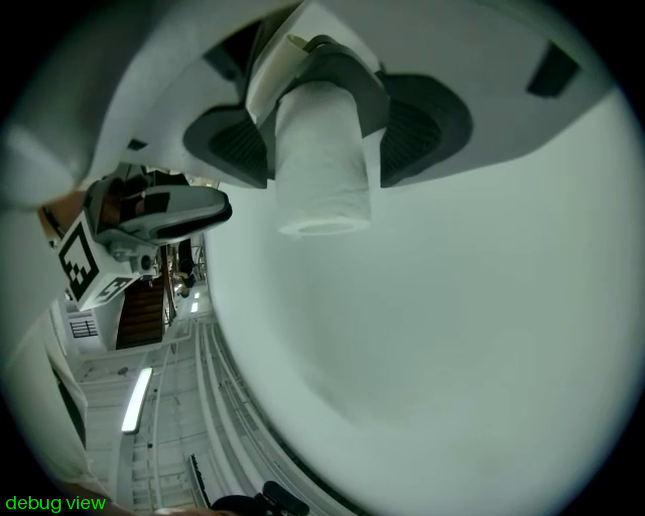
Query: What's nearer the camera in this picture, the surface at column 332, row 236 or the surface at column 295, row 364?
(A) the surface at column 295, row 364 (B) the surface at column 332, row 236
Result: B
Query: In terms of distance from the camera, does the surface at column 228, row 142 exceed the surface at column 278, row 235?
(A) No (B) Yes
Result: A
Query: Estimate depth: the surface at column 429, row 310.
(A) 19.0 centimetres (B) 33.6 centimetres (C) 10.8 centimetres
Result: C
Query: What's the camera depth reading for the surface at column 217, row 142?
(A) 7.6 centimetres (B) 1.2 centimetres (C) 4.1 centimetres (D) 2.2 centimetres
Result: C
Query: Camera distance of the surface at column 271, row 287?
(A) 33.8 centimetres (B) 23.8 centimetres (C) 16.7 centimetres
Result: A
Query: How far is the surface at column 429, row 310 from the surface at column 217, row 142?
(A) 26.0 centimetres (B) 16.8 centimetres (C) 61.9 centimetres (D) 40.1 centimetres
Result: B
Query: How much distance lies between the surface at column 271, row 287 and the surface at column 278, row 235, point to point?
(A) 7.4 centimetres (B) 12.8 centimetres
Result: B
